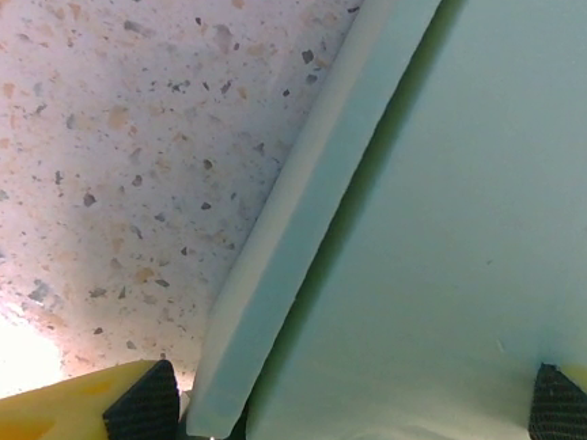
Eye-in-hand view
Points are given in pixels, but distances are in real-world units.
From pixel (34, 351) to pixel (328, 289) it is 68 millimeters.
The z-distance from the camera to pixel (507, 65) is 75 millimeters.
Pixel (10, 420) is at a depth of 76 millimeters.
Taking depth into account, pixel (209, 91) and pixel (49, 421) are 63 millimeters apart.
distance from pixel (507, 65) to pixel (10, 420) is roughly 86 millimeters
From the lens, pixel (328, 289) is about 77 millimeters away.
